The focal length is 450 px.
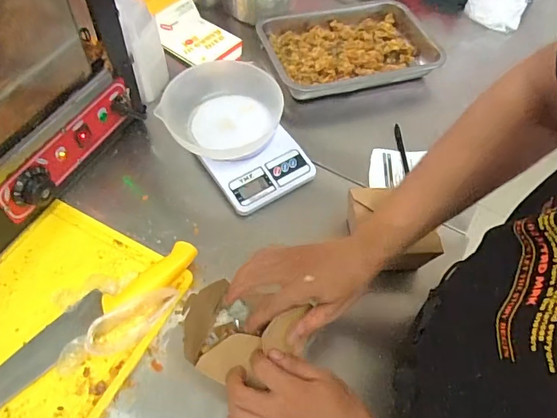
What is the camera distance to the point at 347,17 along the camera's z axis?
0.85m

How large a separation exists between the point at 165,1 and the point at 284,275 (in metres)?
0.65

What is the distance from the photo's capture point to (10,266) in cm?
56.2

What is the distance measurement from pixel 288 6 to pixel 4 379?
758mm

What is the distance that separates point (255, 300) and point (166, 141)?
1.130 feet

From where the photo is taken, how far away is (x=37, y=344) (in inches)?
20.22

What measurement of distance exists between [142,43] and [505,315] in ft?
2.05

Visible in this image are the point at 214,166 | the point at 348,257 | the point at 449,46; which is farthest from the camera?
the point at 449,46

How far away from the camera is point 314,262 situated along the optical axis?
0.46 metres

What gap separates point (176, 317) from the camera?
1.804ft

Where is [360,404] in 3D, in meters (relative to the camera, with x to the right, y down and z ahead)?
(0.076, 0.181, 0.414)

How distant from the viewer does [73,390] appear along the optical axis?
492 mm

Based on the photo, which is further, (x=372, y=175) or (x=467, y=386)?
(x=372, y=175)

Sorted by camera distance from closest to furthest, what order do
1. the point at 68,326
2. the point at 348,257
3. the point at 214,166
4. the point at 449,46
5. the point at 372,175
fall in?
1. the point at 348,257
2. the point at 68,326
3. the point at 214,166
4. the point at 372,175
5. the point at 449,46

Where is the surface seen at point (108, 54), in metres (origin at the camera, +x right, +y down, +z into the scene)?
(-0.222, -0.202, 0.583)

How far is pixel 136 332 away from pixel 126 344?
0.053 ft

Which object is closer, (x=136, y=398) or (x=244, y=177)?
(x=136, y=398)

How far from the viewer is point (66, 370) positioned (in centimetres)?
47.3

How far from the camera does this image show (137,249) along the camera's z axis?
58.6 centimetres

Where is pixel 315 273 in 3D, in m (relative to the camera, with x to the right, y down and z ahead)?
(0.038, 0.066, 0.455)

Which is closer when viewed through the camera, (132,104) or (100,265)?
(100,265)

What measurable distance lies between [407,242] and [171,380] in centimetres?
30.7

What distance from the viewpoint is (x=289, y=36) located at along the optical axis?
0.81m
